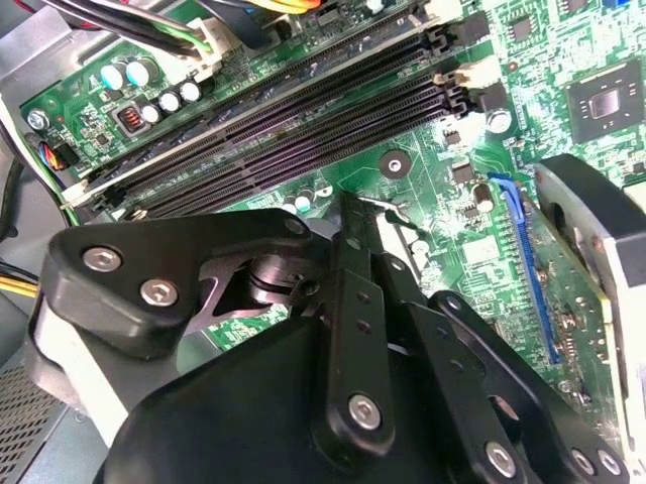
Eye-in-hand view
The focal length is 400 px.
pixel (389,425) depth estimate:
0.066m
depth at pixel (409,426):
0.074m
pixel (98,124) depth (from camera):
0.157m
pixel (431,240) camera depth:
0.173m
pixel (286,171) depth from viewpoint:
0.156m
pixel (451,141) camera range:
0.146m
measured depth of pixel (109,115):
0.153m
